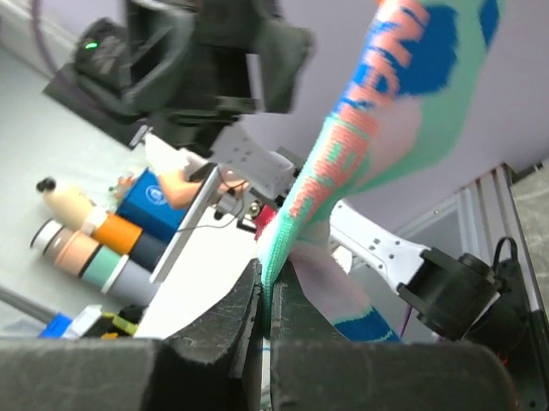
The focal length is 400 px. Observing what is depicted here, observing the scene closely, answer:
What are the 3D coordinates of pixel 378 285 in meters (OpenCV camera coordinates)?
(0.197, 0.152, 0.741)

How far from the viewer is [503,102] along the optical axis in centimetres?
57.0

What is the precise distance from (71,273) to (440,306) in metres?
2.44

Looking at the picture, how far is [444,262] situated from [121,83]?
0.36m

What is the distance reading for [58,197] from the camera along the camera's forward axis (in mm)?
2450

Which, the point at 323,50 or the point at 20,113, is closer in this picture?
the point at 323,50

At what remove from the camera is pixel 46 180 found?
97.07 inches

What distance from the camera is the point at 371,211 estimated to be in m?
0.78

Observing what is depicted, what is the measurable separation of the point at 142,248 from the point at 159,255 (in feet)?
0.40

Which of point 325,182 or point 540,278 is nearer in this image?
point 325,182

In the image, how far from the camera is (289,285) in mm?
110

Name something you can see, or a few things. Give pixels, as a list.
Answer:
- sock [379, 129]

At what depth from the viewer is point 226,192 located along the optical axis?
913 mm

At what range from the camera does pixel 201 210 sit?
876 millimetres

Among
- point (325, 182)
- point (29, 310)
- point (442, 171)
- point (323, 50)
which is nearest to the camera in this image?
point (325, 182)

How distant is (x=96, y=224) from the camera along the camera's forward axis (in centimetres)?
251.1

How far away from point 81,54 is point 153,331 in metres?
2.12

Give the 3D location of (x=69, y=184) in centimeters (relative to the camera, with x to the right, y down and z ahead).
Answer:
(-130.3, -13.0, 253.8)
